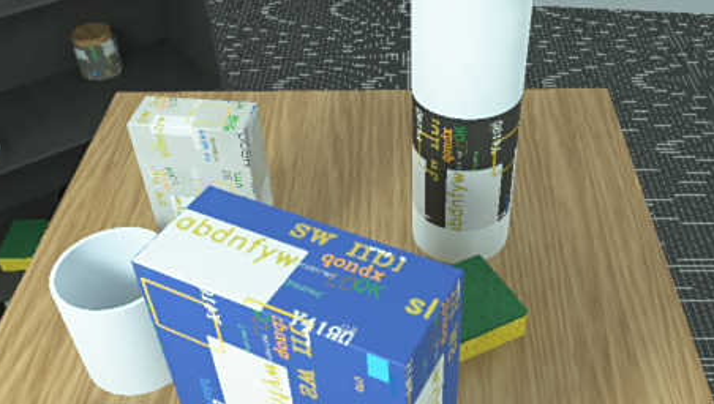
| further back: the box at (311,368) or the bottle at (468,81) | the bottle |
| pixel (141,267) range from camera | 40.3 cm |
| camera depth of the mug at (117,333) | 55.5 cm |
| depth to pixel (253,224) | 41.8 cm |
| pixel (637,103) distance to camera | 247.5 cm |
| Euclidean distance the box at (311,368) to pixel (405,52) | 248.3 cm |
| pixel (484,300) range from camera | 61.4 cm |
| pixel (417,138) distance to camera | 63.1 cm |
